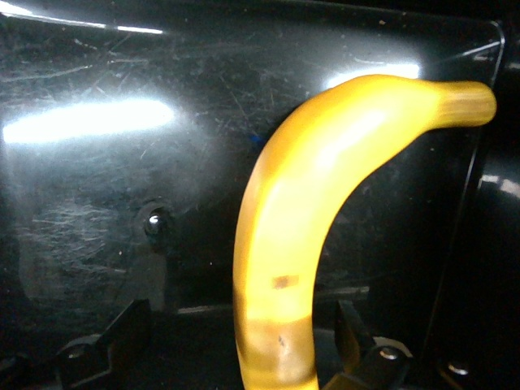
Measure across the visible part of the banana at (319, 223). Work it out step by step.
True span ~ 13.3 cm
Opposite edges: (237, 351), (413, 79)
Span in the image = sqrt((413 - 237)**2 + (351 - 79)**2) = 324 px
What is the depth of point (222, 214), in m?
0.160
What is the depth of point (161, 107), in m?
0.148
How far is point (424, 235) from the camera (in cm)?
16.1
